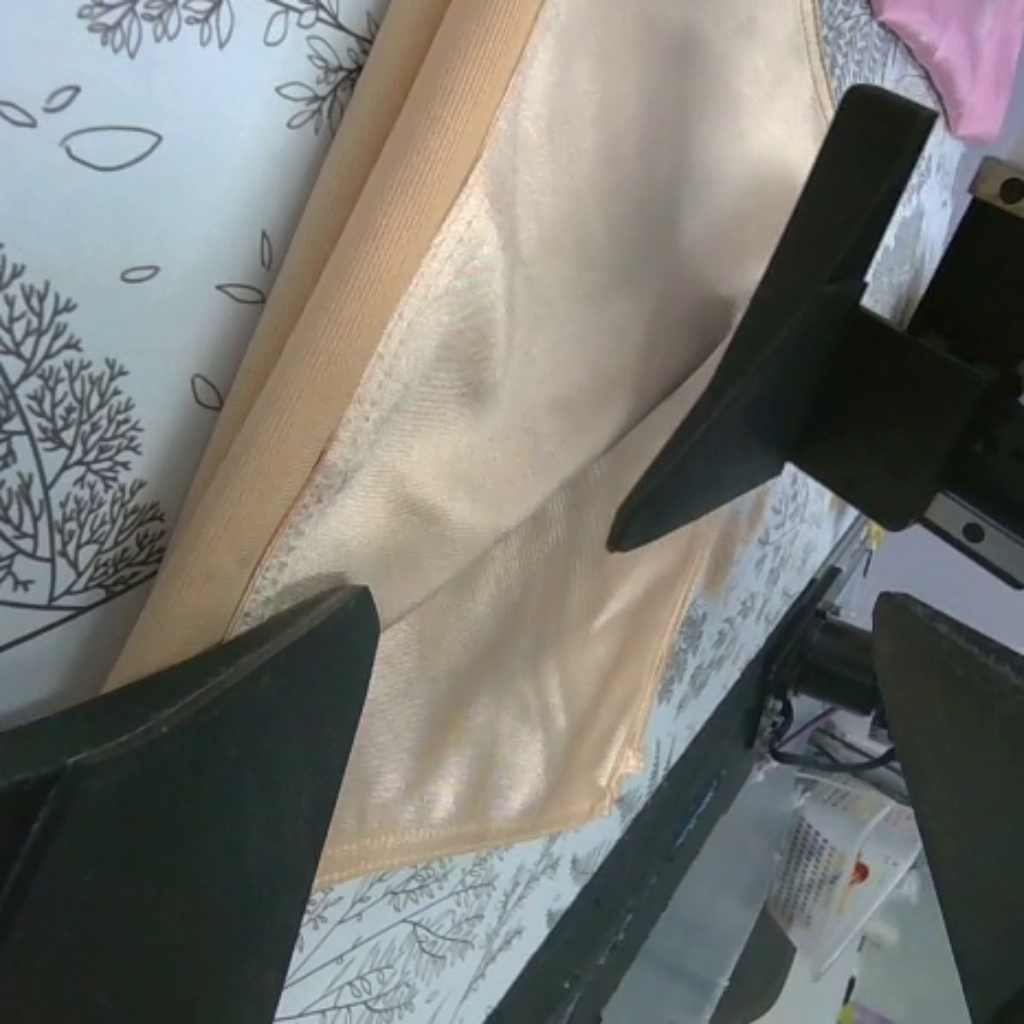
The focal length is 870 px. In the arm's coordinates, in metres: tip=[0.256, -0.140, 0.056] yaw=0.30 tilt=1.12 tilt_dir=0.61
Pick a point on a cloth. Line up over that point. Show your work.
Cloth: at (959, 18)
Going straight down, the gripper lands at: (433, 544)
Gap right in the picture ≈ 0.421 m
Gap up in the picture ≈ 0.058 m
Picture right, in the arm's axes = (cos(yaw), sin(yaw)) = (cos(0.30), sin(0.30)) = (0.955, 0.296)
Picture up, in the arm's axes = (-sin(yaw), cos(yaw)) = (-0.296, 0.955)
Move = gap right * picture right + gap up * picture up = 0.421 * (0.955, 0.296) + 0.058 * (-0.296, 0.955) = (0.385, 0.180) m
Target = tip + move = (0.256, -0.140) + (0.385, 0.180) = (0.641, 0.040) m
Distance to move = sqrt(0.385^2 + 0.180^2) = 0.425 m
Lined up to begin with (within 0.02 m)? 0.425 >= 0.02, so no
